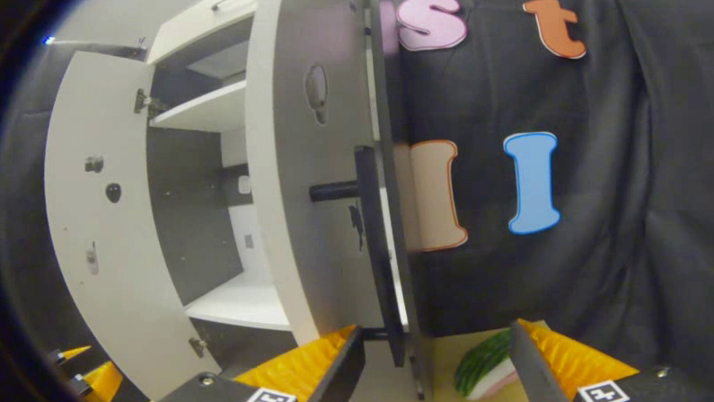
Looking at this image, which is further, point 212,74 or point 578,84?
point 212,74

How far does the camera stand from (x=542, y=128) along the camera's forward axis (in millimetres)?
571

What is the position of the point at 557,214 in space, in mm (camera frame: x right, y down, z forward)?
(498, 37, 594)

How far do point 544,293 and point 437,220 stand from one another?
39.4cm

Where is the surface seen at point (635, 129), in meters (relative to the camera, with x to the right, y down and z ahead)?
(0.719, -0.235, 0.472)

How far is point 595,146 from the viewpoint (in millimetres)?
531

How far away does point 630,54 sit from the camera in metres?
0.427

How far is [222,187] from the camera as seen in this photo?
73.3cm

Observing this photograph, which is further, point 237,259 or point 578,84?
point 237,259

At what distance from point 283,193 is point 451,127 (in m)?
0.606

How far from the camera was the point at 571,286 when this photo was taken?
23.71 inches

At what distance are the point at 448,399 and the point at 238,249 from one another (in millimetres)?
687

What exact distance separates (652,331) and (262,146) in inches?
43.68

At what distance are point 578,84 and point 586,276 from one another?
0.613 metres

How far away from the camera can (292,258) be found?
115 millimetres

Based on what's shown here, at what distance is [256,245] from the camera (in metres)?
0.737

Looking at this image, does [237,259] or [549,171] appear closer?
[549,171]

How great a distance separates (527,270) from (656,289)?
45.8 centimetres

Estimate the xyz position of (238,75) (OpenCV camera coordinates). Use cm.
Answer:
(-35.7, -39.0, 68.9)

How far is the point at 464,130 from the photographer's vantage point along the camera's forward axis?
62.5 centimetres

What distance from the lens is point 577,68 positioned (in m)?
0.510
